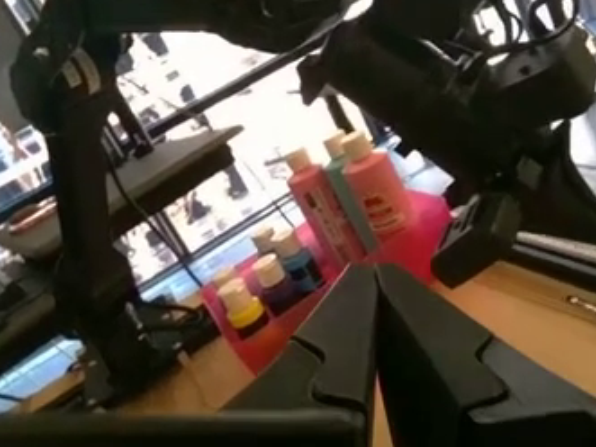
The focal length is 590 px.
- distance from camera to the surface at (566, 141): 13.6 inches
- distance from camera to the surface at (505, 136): 12.8 inches
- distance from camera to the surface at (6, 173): 130.4 inches
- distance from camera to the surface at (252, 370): 21.4 inches
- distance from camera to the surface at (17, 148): 129.7 inches
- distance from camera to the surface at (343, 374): 2.6 inches
